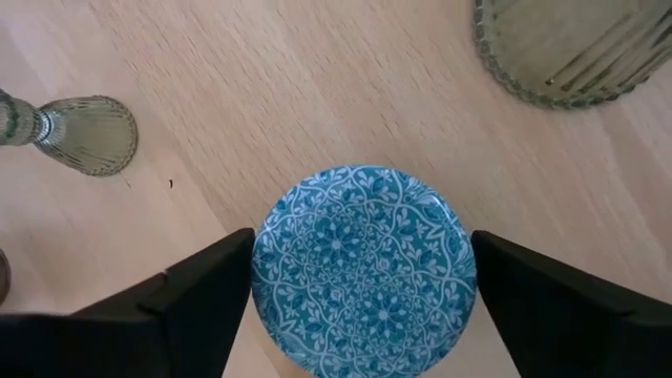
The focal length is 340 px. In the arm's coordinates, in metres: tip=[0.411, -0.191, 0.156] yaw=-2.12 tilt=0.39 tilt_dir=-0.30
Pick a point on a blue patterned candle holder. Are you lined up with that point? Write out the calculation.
Blue patterned candle holder: pixel (364, 272)
Where the gripper would land: (367, 245)
Offset right in the image ≈ -0.001 m
Offset up in the image ≈ -0.003 m
Image right, in the arm's axes = (cos(yaw), sin(yaw)) = (cos(-2.12), sin(-2.12)) = (-0.522, -0.853)
Image up, in the arm's axes = (-sin(yaw), cos(yaw)) = (0.853, -0.522)
Move = offset right × image right + offset up × image up = -0.001 × (-0.522, -0.853) + (-0.003) × (0.853, -0.522) = (-0.002, 0.002) m
New position = tip + move = (0.411, -0.191) + (-0.002, 0.002) = (0.409, -0.189) m
Distance to move = √((-0.002)² + 0.002²) = 0.003 m
Lined up (within 0.02 m)? 0.003 < 0.02, so yes
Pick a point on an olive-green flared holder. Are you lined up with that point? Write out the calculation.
Olive-green flared holder: pixel (92, 133)
Where the gripper would land: (367, 245)
Offset right in the image ≈ -0.215 m
Offset up in the image ≈ 0.063 m
Image right, in the arm's axes = (cos(yaw), sin(yaw)) = (cos(-2.12), sin(-2.12)) = (-0.522, -0.853)
Image up, in the arm's axes = (-sin(yaw), cos(yaw)) = (0.853, -0.522)
Move = offset right × image right + offset up × image up = -0.215 × (-0.522, -0.853) + 0.063 × (0.853, -0.522) = (0.166, 0.151) m
New position = tip + move = (0.411, -0.191) + (0.166, 0.151) = (0.577, -0.040) m
Distance to move = √(0.166² + 0.151²) = 0.224 m
Lined up (within 0.02 m)? 0.224 ≥ 0.02, so no
